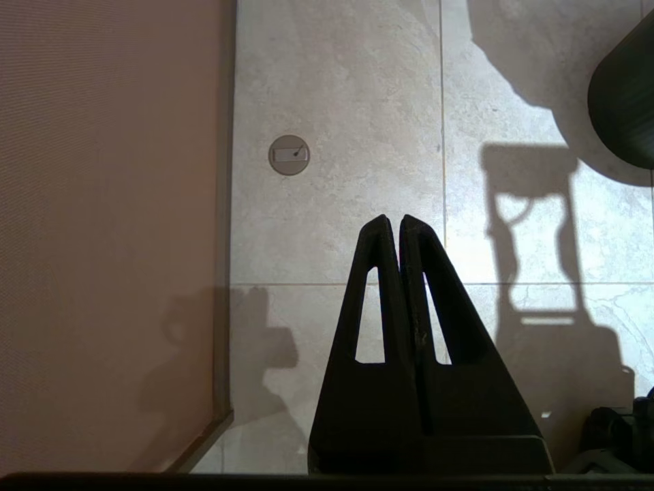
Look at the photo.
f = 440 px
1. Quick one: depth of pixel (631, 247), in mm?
Depth: 612 mm.
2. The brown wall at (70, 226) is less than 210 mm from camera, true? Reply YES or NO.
NO.
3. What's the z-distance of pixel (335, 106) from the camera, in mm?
It's about 648 mm away.
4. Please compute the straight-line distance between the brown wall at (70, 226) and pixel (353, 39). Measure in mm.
The distance is about 500 mm.
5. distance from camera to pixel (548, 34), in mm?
About 654 mm.
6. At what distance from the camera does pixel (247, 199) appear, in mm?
It's about 637 mm away.
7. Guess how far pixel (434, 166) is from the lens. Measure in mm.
It's roughly 636 mm from the lens.
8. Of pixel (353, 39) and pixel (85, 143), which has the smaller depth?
Pixel (85, 143) is closest.
